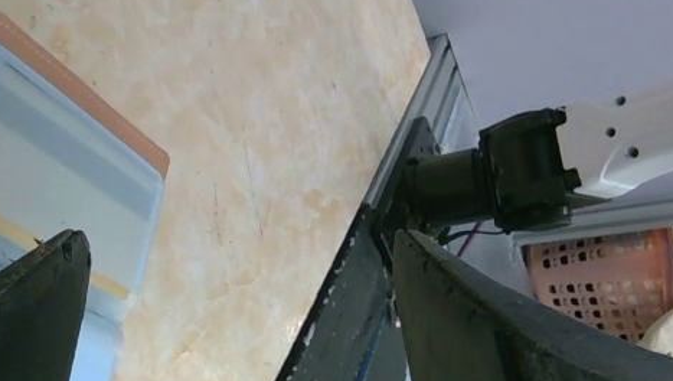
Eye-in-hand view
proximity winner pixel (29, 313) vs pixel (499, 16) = pixel (29, 313)
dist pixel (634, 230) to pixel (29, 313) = 89.9 cm
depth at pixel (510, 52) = 80.6 cm
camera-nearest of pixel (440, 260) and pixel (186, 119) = pixel (440, 260)
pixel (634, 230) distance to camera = 88.5 cm
